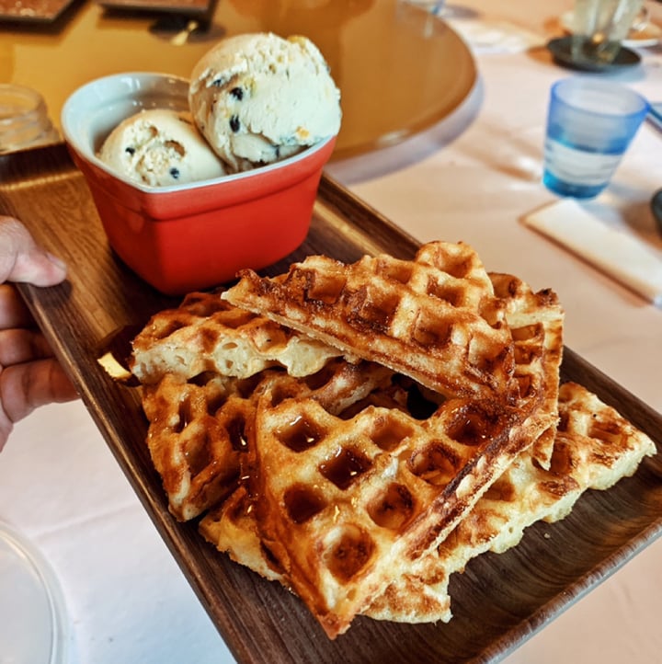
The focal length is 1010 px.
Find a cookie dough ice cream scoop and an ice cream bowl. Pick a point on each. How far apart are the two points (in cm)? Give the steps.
Cookie dough ice cream scoop: pixel (264, 97), depth ≈ 37.5 cm
Ice cream bowl: pixel (187, 211), depth ≈ 37.0 cm
Offset in the image plane ≈ 5.1 cm
Depth offset = 37.5 - 37.0 = 0.5 cm
Total distance = sqrt(offset in the image plane^2 + depth offset^2) = sqrt(5.1^2 + 0.5^2) = 5.1 cm
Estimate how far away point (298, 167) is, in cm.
38.2
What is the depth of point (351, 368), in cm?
33.1
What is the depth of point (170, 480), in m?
0.310
